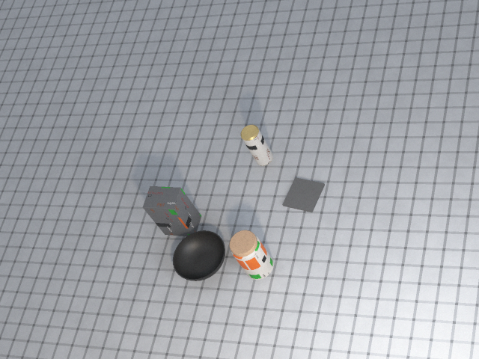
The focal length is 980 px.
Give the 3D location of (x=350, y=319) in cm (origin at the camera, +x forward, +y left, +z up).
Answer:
(240.9, -27.4, -34.5)

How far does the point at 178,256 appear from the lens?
265.6 cm

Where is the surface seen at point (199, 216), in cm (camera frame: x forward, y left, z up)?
(273.0, 11.2, -10.3)

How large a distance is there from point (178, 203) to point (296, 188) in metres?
0.327

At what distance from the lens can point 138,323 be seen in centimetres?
262.0

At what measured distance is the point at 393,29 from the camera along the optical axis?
113.09 inches

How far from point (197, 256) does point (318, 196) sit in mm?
368

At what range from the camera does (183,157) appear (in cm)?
288.4

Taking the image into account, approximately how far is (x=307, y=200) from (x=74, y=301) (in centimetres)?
71.2

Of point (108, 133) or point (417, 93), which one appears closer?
point (417, 93)

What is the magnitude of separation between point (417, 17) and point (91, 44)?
110.8 cm

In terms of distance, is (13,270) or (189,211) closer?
(189,211)

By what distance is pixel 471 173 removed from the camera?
8.251 ft

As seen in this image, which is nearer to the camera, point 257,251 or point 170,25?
point 257,251

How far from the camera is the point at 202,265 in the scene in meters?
2.646

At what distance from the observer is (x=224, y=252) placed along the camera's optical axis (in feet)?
8.509

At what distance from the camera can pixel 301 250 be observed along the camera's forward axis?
2568mm
